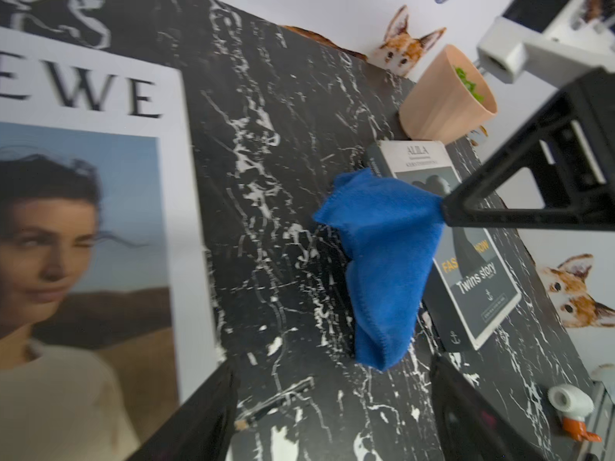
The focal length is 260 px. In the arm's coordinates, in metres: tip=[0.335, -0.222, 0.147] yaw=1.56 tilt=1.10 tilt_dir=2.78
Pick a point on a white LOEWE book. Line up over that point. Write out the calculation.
White LOEWE book: pixel (75, 199)
Spot straight below the gripper: (239, 379)
Offset right in the image ≈ -0.128 m
Offset up in the image ≈ 0.098 m
Image right, in the arm's axes = (cos(yaw), sin(yaw)) = (cos(1.56), sin(1.56)) = (0.011, 1.000)
Image up, in the arm's axes = (-sin(yaw), cos(yaw)) = (-1.000, 0.011)
Move = offset right × image right + offset up × image up = -0.128 × (0.011, 1.000) + 0.098 × (-1.000, 0.011) = (-0.099, -0.127) m
New position = tip + move = (0.335, -0.222) + (-0.099, -0.127) = (0.236, -0.349) m
Length of the move = √((-0.099)² + (-0.127)²) = 0.161 m
Lined up before the move (within 0.02 m)? 0.161 ≥ 0.02, so no
